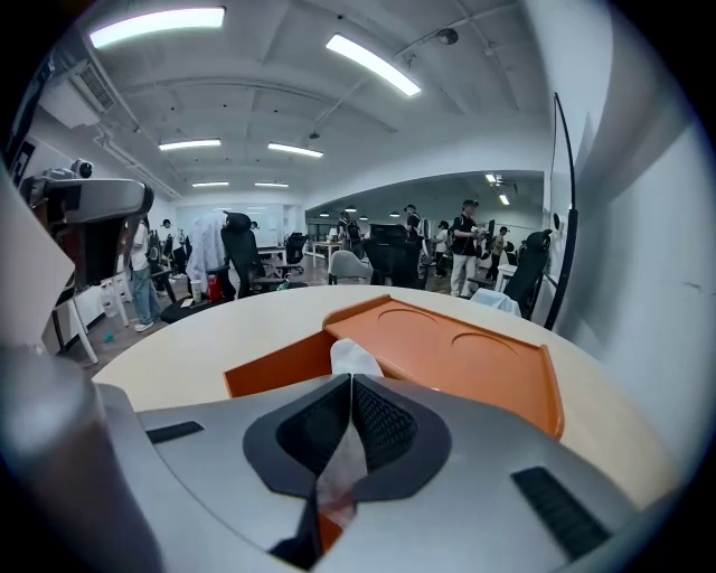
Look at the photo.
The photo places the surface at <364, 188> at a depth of 4.0 m.
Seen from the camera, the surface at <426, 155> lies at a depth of 2.5 m.
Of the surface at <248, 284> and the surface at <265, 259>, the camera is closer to the surface at <248, 284>.
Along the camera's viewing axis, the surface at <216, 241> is 1.1 m out.
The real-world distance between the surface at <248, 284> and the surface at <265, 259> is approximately 3.6 m.
